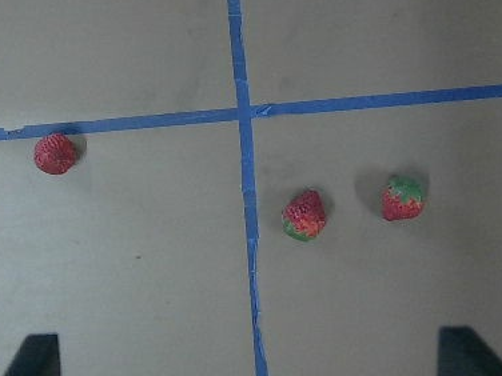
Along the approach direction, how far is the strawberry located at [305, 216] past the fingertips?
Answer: Roughly 303 millimetres
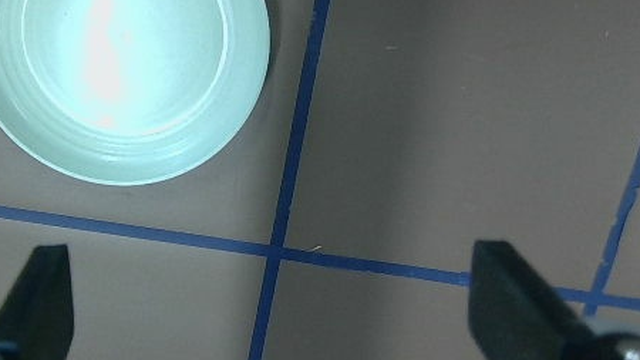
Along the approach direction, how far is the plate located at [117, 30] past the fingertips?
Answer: Roughly 294 millimetres
